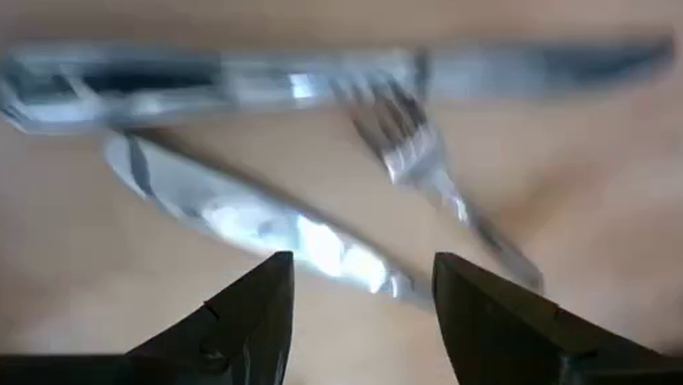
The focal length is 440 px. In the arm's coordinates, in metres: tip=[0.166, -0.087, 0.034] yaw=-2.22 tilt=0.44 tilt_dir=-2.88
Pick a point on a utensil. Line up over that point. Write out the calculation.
Utensil: pixel (221, 205)
Going straight down, the gripper lands at: (297, 184)
Offset right in the picture ≈ -0.025 m
Offset up in the picture ≈ -0.002 m
Picture right, in the arm's axes = (cos(yaw), sin(yaw)) = (cos(-2.22), sin(-2.22)) = (-0.605, -0.797)
Picture up, in the arm's axes = (-sin(yaw), cos(yaw)) = (0.797, -0.605)
Move = offset right × picture right + offset up × picture up = -0.025 × (-0.605, -0.797) + (-0.002) × (0.797, -0.605) = (0.014, 0.021) m
Goal = tip + move = (0.166, -0.087) + (0.014, 0.021) = (0.180, -0.066) m
Distance to move = √(0.014² + 0.021²) = 0.025 m
Lined up before moving (within 0.02 m)? 0.025 ≥ 0.02, so no
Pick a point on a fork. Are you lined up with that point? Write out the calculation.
Fork: pixel (401, 135)
Going straight down, the gripper lands at: (297, 184)
Offset right in the picture ≈ 0.035 m
Offset up in the picture ≈ 0.013 m
Picture right, in the arm's axes = (cos(yaw), sin(yaw)) = (cos(-2.22), sin(-2.22)) = (-0.605, -0.797)
Picture up, in the arm's axes = (-sin(yaw), cos(yaw)) = (0.797, -0.605)
Move = offset right × picture right + offset up × picture up = 0.035 × (-0.605, -0.797) + 0.013 × (0.797, -0.605) = (-0.011, -0.036) m
Goal = tip + move = (0.166, -0.087) + (-0.011, -0.036) = (0.155, -0.123) m
Distance to move = √((-0.011)² + (-0.036)²) = 0.038 m
Lined up (within 0.02 m)? 0.038 ≥ 0.02, so no
